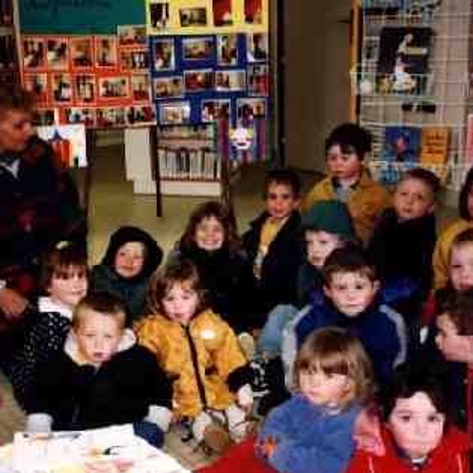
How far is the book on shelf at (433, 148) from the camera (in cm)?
453.9
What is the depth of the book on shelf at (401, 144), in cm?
460.5
